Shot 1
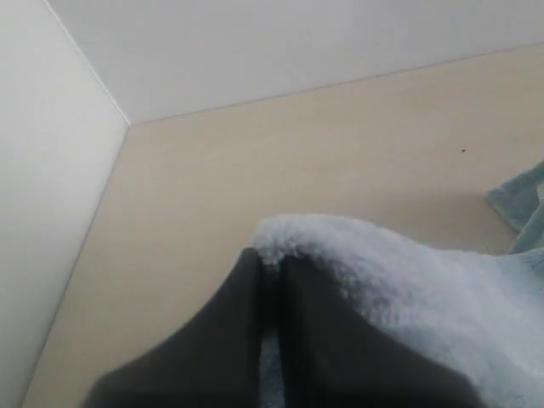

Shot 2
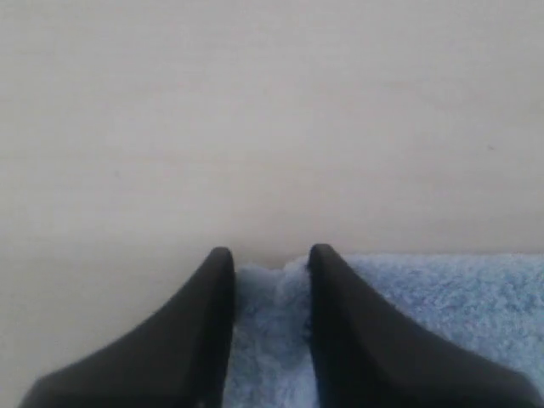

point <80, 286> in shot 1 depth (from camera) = 62 cm
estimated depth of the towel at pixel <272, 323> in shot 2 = 12 cm
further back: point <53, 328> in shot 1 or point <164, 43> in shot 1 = point <164, 43> in shot 1
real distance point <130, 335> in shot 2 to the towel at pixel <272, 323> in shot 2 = 6 cm
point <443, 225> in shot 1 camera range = 52 cm
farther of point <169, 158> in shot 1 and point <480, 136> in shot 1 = point <169, 158> in shot 1
